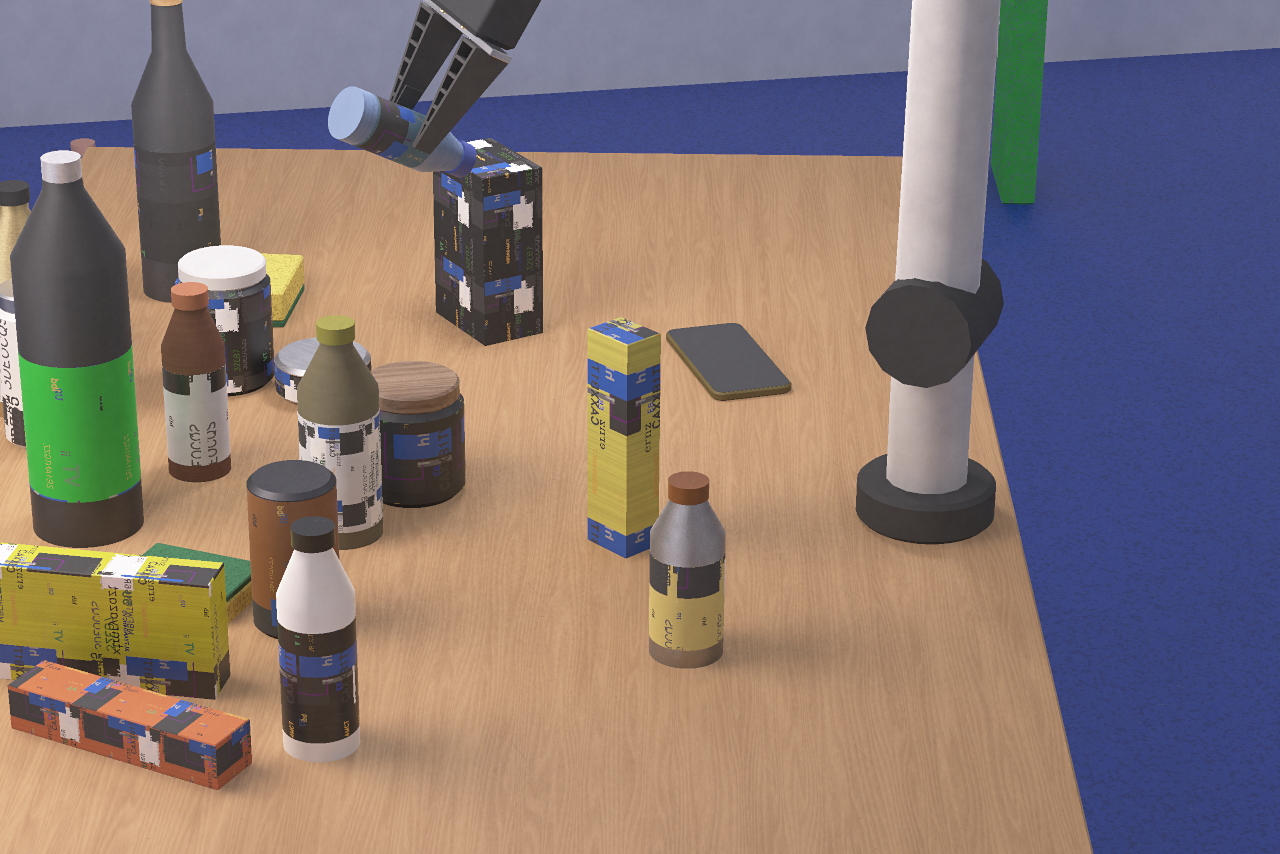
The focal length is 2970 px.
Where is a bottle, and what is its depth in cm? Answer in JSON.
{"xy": [344, 429], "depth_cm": 230.6}
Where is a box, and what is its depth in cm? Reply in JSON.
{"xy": [131, 724], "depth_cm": 203.4}
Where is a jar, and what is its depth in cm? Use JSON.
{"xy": [237, 310], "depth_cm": 258.2}
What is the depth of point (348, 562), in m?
2.330
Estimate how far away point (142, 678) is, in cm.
213.4
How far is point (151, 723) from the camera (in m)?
2.030
